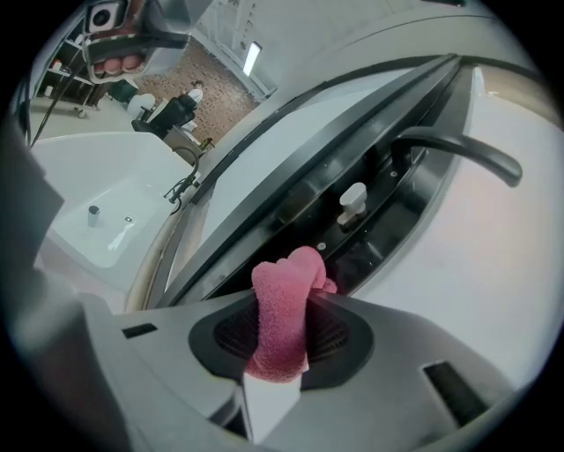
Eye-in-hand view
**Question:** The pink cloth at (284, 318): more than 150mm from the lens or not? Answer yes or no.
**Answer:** no

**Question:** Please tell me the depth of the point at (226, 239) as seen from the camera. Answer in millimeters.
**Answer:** roughly 182mm

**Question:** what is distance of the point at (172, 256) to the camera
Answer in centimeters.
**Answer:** roughly 82.1cm

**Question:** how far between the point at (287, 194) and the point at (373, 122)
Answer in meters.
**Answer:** roughly 0.169m

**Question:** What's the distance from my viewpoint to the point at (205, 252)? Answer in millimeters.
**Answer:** roughly 203mm

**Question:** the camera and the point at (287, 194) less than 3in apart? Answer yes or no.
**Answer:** no

